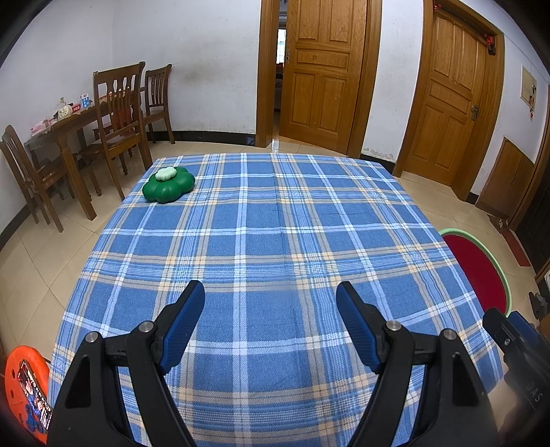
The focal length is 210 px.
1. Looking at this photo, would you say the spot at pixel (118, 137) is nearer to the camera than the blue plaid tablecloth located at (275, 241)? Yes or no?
no
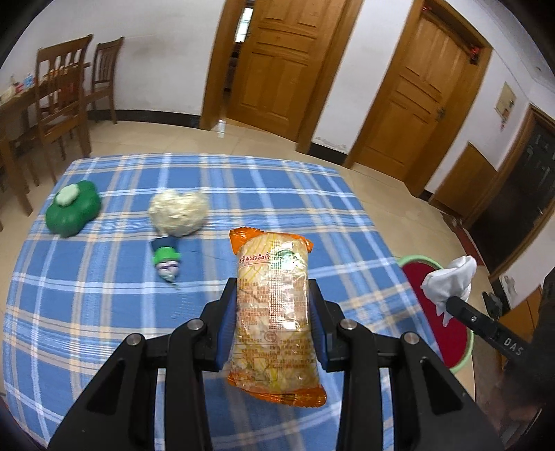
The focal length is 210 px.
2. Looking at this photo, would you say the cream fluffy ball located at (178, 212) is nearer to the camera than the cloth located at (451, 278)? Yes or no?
no
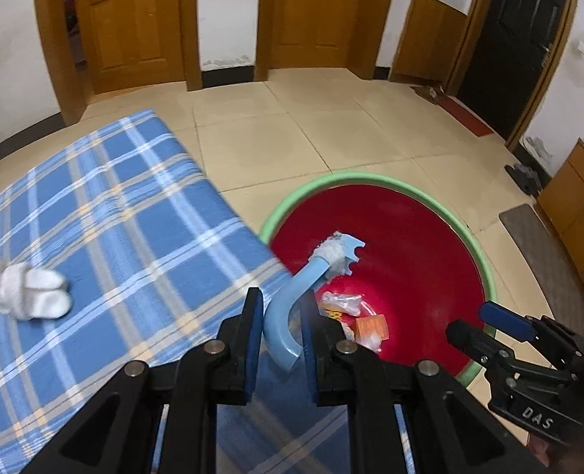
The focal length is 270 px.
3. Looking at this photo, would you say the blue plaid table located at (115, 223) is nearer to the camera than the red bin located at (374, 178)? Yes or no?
yes
